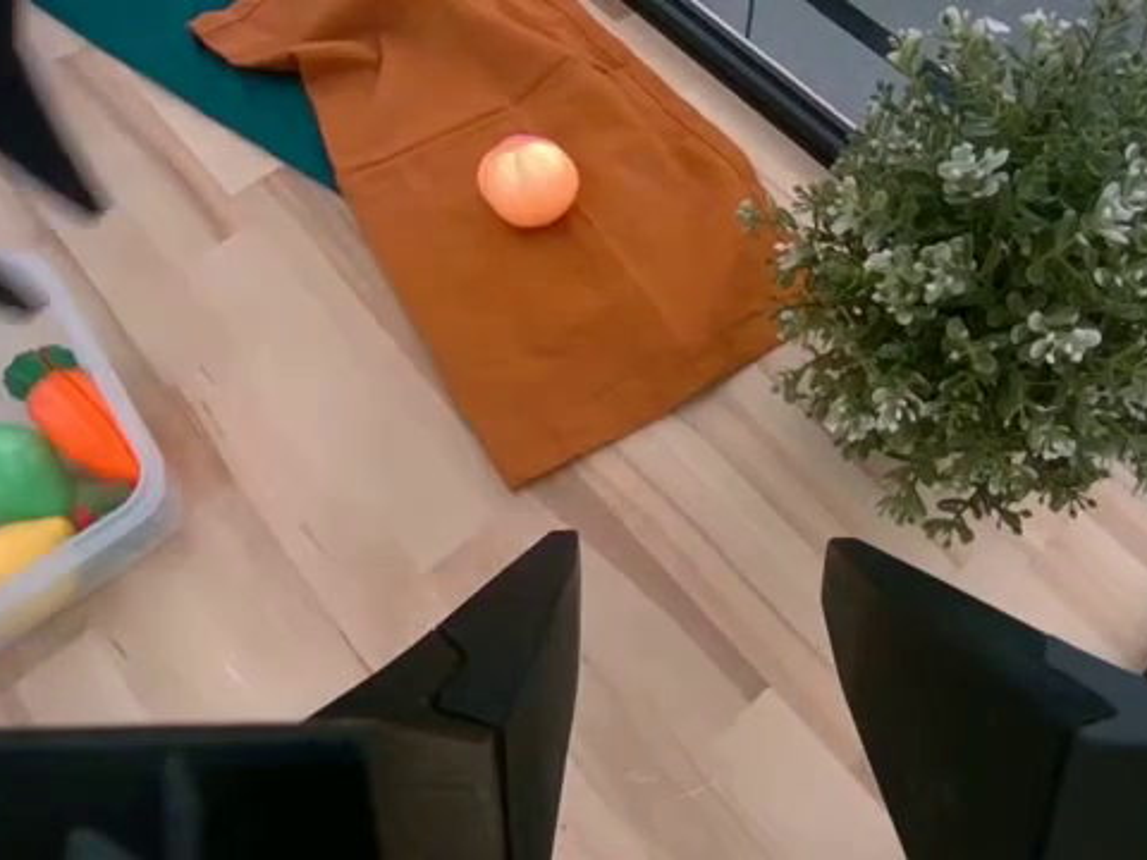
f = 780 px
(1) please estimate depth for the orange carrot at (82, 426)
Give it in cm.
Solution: 37.8 cm
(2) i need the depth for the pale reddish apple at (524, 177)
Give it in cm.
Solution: 42.9 cm
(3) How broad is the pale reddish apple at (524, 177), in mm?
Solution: 53 mm
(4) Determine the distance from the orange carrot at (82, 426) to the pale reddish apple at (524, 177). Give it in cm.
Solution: 25.7 cm
